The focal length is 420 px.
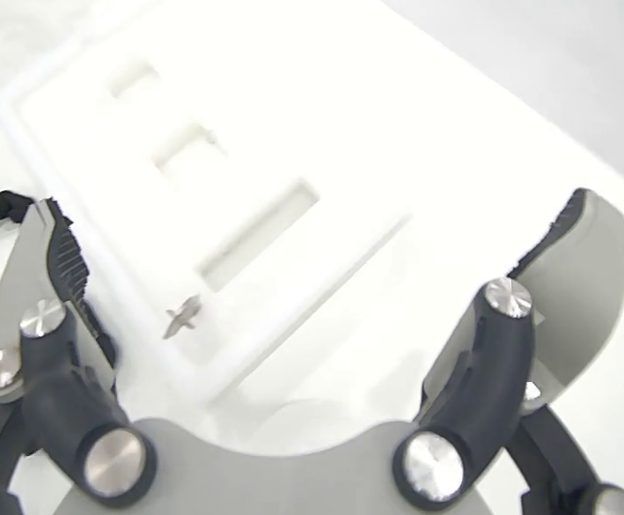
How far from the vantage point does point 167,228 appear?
0.295 m

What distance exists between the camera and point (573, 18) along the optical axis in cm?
109.2

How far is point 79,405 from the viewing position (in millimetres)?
72

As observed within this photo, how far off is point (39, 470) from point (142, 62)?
0.314 meters

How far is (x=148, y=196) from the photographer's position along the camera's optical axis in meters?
0.301

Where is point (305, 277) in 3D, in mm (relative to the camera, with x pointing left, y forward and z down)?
(7, 278, 14)

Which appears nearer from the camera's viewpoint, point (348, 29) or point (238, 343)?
point (238, 343)

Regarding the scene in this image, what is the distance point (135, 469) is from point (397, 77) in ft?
1.168

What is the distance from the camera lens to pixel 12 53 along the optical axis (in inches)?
14.58

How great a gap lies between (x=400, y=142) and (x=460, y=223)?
0.077 m

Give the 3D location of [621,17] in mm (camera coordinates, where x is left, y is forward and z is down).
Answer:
(-892, 1093, -670)

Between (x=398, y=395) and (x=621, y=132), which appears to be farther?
(x=621, y=132)

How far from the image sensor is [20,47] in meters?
0.371

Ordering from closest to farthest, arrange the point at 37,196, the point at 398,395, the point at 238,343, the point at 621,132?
the point at 238,343 → the point at 398,395 → the point at 37,196 → the point at 621,132

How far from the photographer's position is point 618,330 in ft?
0.985

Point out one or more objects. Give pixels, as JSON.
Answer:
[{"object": "key", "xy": [182, 314]}]

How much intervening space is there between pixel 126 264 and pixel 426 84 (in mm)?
290

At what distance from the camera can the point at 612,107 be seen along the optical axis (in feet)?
3.343
